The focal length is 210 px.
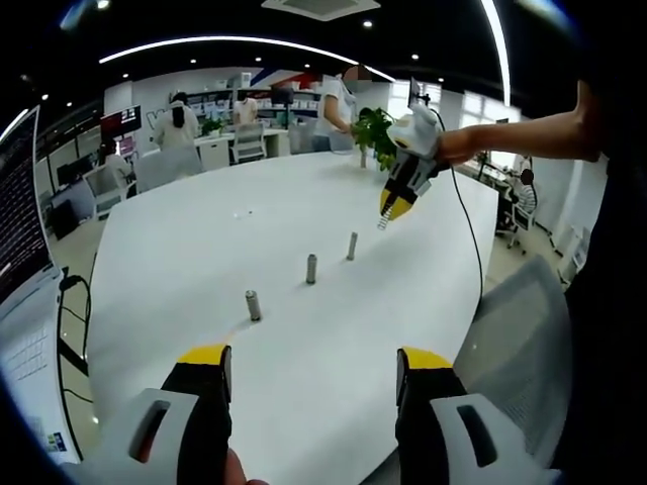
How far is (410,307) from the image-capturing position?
332 mm

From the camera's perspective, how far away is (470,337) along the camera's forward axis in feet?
0.996

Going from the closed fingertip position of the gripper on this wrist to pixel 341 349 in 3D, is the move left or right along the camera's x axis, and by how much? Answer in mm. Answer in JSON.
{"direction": "right", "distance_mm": 27}

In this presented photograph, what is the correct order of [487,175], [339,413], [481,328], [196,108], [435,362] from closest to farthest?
[435,362]
[339,413]
[481,328]
[487,175]
[196,108]

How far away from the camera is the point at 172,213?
56.1 centimetres

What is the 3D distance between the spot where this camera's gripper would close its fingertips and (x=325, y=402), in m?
0.149

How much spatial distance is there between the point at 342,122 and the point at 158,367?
5.404ft

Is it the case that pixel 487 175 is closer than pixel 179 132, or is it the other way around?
pixel 179 132

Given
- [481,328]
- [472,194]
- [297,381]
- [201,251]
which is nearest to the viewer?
[297,381]

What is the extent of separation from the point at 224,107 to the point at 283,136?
2.926 metres

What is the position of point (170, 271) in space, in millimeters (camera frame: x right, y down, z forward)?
(-302, 39, 360)

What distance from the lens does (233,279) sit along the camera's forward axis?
0.362 meters

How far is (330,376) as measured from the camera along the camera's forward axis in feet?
0.773

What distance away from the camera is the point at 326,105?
134.7 cm

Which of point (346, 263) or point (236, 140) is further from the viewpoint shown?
point (236, 140)

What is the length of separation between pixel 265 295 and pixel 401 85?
681.5 centimetres

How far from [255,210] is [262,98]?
5891 millimetres

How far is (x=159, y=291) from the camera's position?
1.031 ft

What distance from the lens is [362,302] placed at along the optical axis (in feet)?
1.110

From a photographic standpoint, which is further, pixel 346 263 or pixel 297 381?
pixel 346 263

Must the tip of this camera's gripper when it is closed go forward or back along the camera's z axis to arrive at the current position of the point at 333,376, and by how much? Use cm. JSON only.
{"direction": "forward", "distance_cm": 12.0}

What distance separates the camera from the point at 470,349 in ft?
0.927

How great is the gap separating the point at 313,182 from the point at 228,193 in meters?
0.328

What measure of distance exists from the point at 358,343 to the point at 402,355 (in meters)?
0.200

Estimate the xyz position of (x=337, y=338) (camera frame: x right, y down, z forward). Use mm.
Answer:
(26, 121, 282)

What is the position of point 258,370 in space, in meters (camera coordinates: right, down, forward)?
(-0.076, 0.149, 0.234)

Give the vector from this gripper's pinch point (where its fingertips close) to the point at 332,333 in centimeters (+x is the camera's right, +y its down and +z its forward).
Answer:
(1.6, 5.8, 17.3)
